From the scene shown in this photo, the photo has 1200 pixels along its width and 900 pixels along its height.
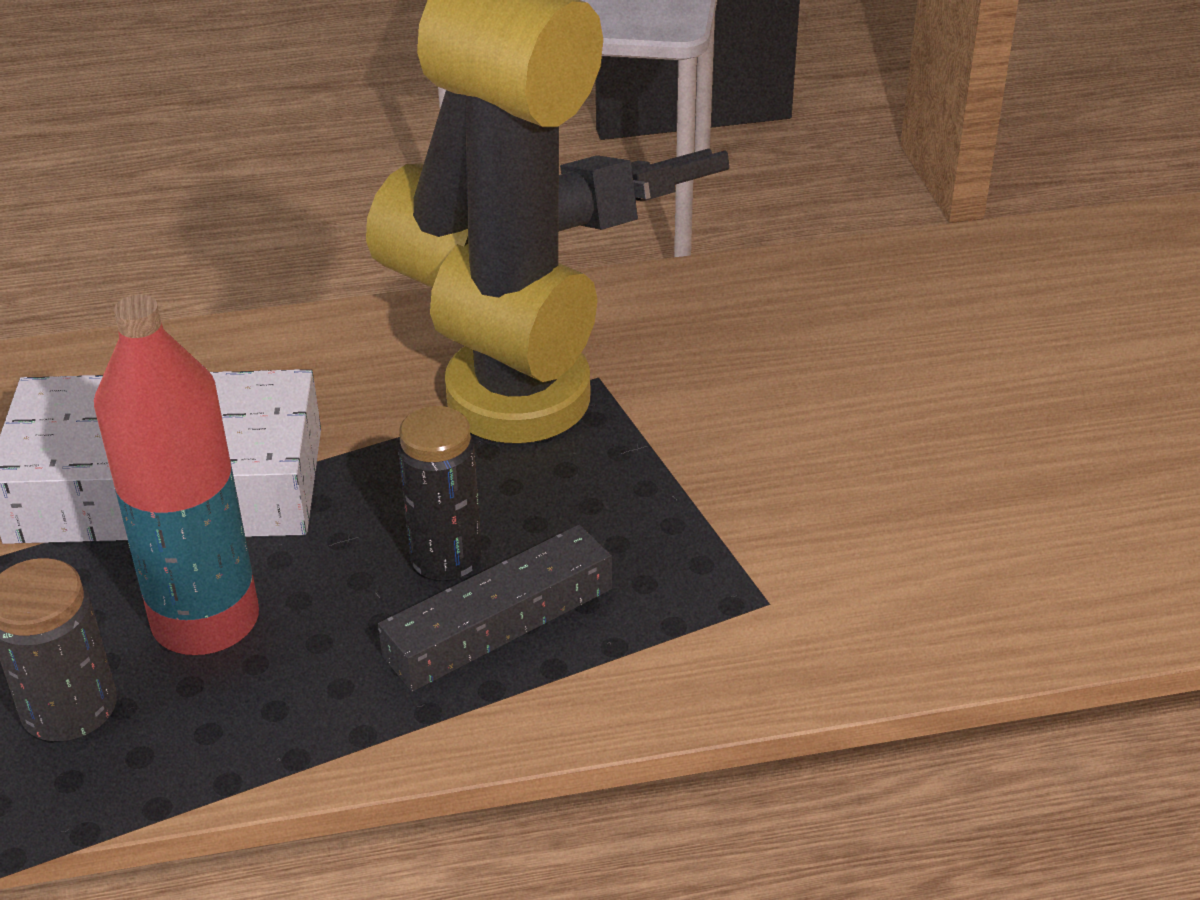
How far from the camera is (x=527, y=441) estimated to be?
5.229 ft

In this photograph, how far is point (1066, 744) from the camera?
7.264 feet

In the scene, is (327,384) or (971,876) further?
(971,876)

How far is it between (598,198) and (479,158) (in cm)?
24.9

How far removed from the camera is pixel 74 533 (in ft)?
4.92

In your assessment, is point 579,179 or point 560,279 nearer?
point 560,279

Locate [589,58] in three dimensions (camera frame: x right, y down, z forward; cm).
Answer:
(-0.8, -31.6, 141.9)

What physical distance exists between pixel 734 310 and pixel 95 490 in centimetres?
64.6

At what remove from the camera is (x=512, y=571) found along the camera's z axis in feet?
4.65

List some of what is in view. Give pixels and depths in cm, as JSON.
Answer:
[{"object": "box", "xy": [495, 607], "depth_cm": 138.8}, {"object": "jar", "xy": [53, 651], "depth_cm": 127.3}]

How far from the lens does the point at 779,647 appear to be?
55.40 inches

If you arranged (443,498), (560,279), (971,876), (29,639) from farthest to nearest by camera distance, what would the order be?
(971,876), (560,279), (443,498), (29,639)

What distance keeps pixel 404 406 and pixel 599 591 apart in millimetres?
309

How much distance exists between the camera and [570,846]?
6.900 feet

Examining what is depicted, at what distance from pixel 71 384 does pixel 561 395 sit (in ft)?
1.43

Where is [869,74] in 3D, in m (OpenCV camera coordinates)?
(0.538, -0.750, 3.512)

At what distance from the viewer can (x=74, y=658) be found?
128.9 cm

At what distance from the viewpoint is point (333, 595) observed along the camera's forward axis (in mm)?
1455
